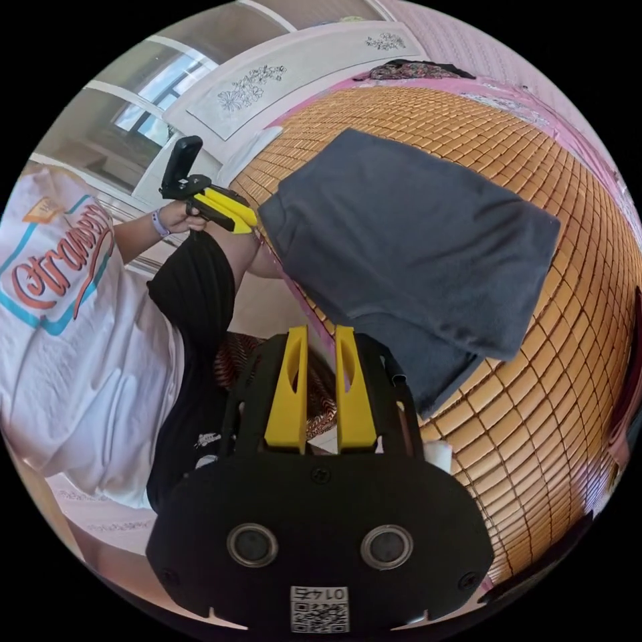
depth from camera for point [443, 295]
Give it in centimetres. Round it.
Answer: 16 cm.
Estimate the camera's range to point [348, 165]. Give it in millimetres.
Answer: 265 mm.
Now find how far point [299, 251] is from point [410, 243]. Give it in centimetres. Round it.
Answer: 16 cm.
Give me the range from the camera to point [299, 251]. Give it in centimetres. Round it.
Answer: 27 cm.
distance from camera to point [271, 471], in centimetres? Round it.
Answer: 4 cm.
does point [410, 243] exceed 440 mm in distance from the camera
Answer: No.
